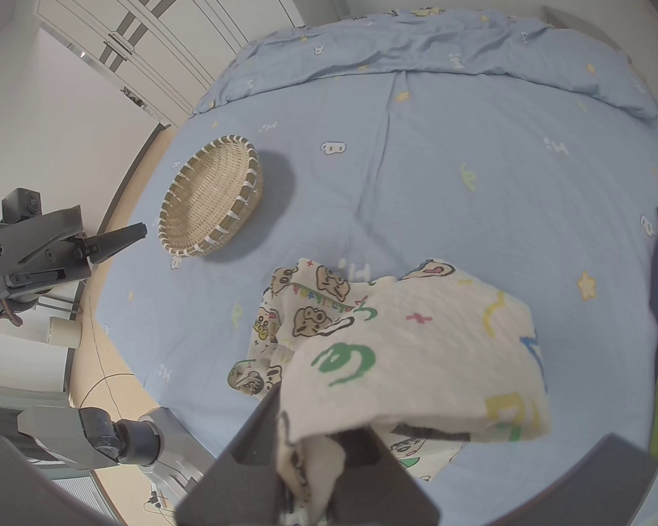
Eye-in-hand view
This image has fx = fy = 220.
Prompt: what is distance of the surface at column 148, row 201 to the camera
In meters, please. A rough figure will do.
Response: About 0.62 m.

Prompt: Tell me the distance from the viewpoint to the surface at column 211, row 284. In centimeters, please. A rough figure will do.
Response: The surface at column 211, row 284 sits about 38 cm away.

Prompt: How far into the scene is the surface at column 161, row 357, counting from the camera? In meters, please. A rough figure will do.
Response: The surface at column 161, row 357 sits about 0.37 m away.

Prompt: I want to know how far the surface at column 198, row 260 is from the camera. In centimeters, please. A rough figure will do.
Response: Roughly 41 cm.

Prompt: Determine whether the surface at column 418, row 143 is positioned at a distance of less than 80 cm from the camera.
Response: Yes

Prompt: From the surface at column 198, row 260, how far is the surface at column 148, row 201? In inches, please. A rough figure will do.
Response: Best guess: 19 in.

